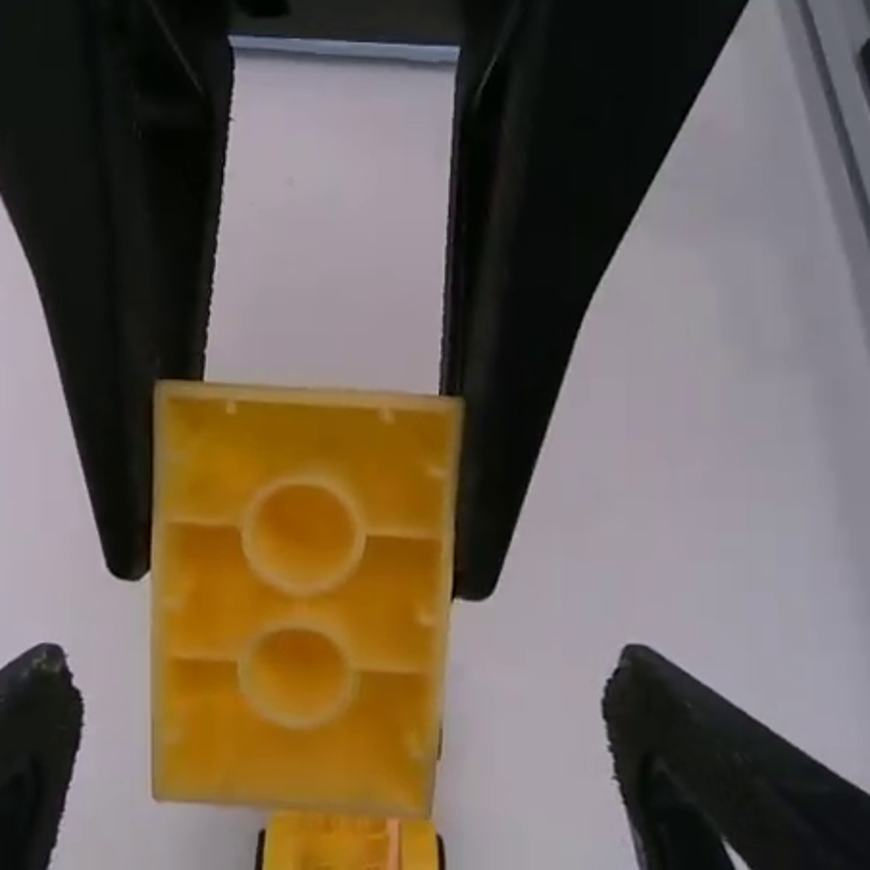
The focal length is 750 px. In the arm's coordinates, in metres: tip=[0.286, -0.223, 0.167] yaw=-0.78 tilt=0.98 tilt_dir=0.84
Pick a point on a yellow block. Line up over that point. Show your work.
Yellow block: at (305, 503)
Going straight down, the gripper lands at: (335, 687)
Gap right in the picture ≈ -0.002 m
Gap up in the picture ≈ 0.015 m
Picture right, in the arm's axes = (cos(yaw), sin(yaw)) = (cos(-0.78), sin(-0.78)) = (0.711, -0.703)
Picture up, in the arm's axes = (-sin(yaw), cos(yaw)) = (0.703, 0.711)
Move = gap right · picture right + gap up · picture up = -0.002 · (0.711, -0.703) + 0.015 · (0.703, 0.711) = (0.009, 0.012) m
Goal = tip + move = (0.286, -0.223) + (0.009, 0.012) = (0.295, -0.211) m
Distance to move = √(0.009² + 0.012²) = 0.015 m
Already lined up (within 0.02 m)? 0.015 < 0.02, so yes
